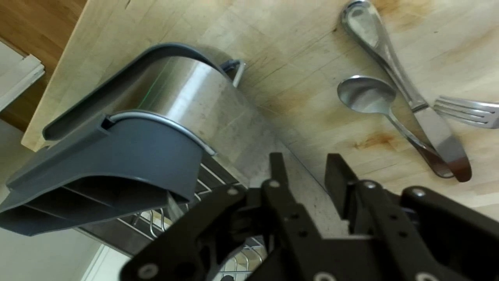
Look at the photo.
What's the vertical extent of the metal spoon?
2.3 cm
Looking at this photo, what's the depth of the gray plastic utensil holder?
16.5 cm
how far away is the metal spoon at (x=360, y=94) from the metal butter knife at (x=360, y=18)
6.3 cm
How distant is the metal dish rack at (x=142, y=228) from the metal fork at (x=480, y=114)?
48.1 cm
